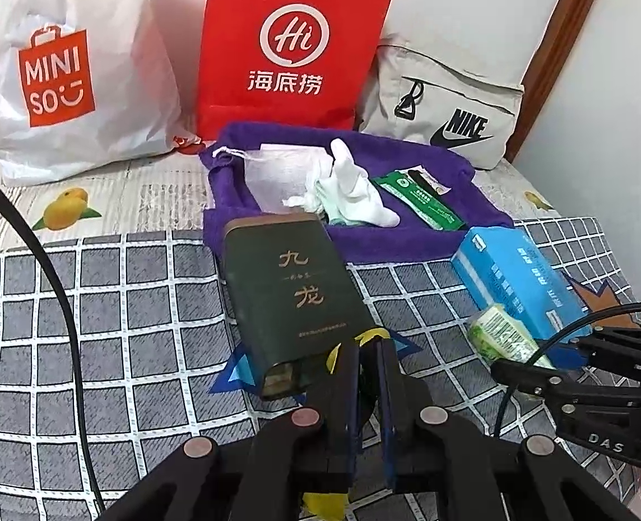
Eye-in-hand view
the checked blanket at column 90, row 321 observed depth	22.4 centimeters.
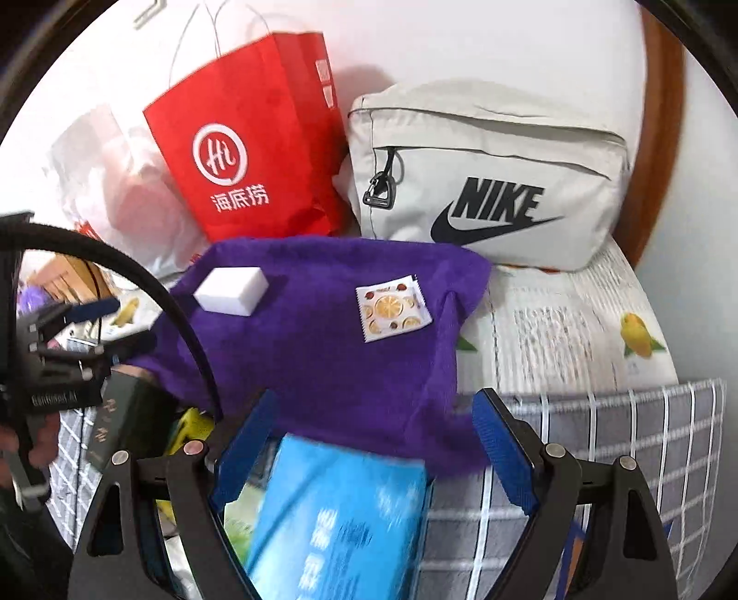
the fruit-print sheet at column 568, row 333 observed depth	23.0 centimeters.
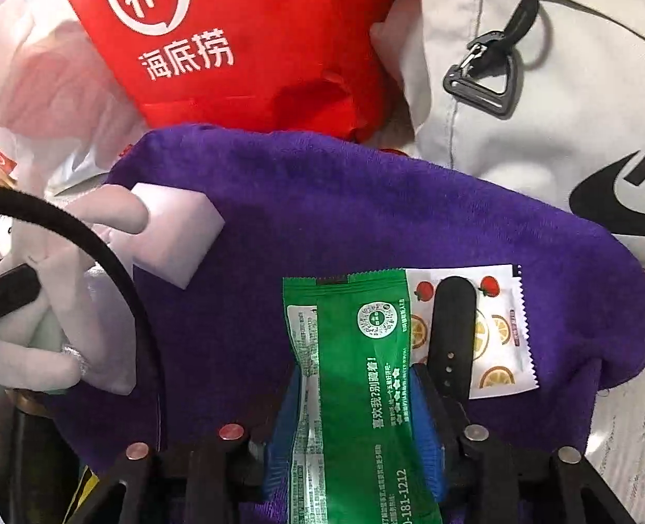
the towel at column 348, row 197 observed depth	17.5 centimeters.
